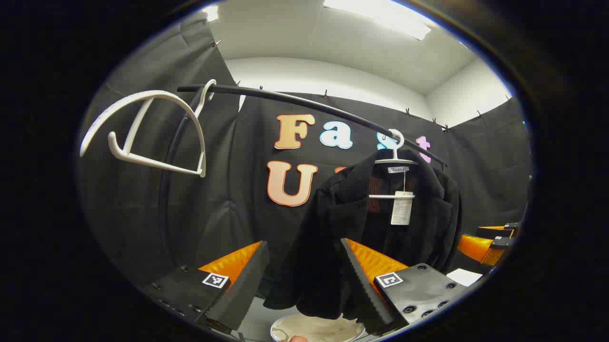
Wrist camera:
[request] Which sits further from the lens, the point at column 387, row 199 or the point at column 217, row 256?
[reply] point at column 217, row 256
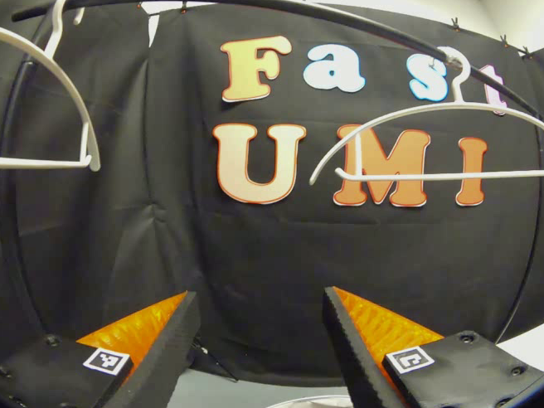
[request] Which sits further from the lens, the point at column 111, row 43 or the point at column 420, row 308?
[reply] point at column 420, row 308
